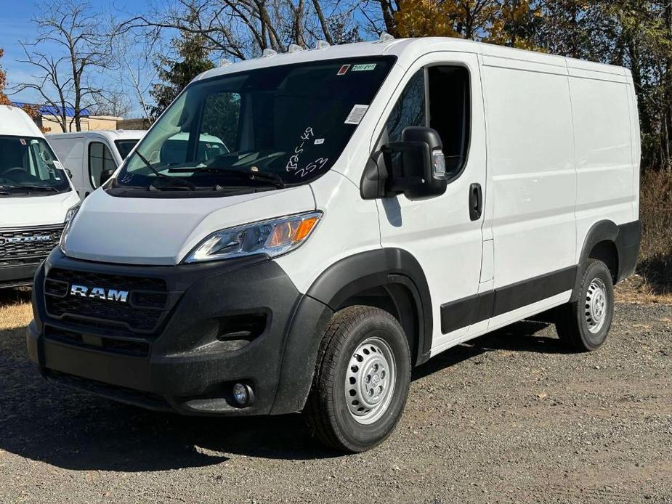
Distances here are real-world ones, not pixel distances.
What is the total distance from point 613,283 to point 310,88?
3.70m

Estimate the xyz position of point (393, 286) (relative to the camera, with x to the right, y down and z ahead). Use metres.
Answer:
(0.33, 0.20, 4.52)

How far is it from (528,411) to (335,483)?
5.53 feet

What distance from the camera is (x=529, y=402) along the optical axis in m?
5.27

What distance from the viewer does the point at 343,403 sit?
164 inches

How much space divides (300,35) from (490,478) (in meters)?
17.8

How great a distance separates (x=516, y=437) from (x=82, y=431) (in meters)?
2.67

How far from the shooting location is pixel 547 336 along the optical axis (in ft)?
23.9

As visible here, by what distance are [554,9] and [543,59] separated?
1153 cm

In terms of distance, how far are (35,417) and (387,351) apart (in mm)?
2441

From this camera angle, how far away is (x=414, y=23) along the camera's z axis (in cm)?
1437

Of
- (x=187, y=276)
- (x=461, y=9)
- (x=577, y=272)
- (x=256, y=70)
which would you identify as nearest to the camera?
(x=187, y=276)

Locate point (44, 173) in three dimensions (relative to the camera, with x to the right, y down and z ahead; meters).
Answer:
(-3.65, -0.98, 9.70)

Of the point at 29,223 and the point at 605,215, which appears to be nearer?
the point at 605,215

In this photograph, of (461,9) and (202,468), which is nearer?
(202,468)

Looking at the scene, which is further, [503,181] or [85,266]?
[503,181]

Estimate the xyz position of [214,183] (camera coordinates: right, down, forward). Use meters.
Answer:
(-0.68, -0.39, 4.37)

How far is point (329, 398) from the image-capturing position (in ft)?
13.3

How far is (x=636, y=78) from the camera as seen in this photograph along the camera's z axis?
1582 centimetres

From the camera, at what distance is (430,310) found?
4.69 m

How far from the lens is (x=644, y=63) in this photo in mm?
15531

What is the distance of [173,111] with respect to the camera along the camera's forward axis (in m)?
5.42

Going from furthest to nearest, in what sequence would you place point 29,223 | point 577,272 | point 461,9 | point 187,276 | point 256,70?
point 461,9 > point 29,223 > point 577,272 > point 256,70 > point 187,276
